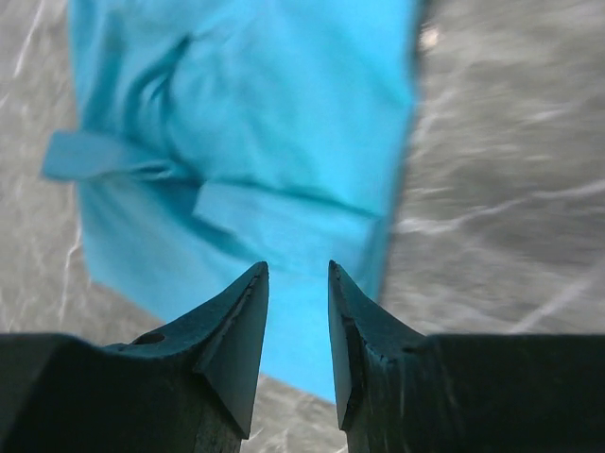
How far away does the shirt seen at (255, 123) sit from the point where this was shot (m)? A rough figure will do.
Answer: 0.20 m
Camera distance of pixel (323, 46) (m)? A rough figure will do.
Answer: 0.16 m
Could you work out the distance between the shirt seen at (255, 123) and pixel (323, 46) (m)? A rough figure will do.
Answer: 0.06 m
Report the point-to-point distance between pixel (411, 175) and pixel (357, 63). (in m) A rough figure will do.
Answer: 0.06 m
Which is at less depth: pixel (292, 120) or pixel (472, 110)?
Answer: pixel (472, 110)
